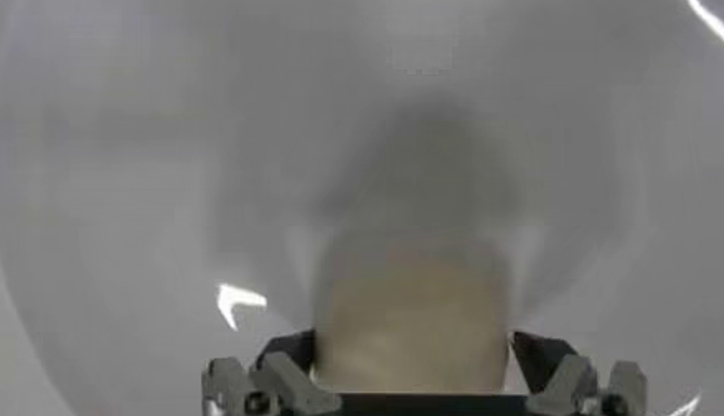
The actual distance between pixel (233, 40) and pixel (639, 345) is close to twenty-three centimetres.
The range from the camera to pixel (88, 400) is twenty-three centimetres.
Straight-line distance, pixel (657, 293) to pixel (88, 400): twenty-five centimetres.
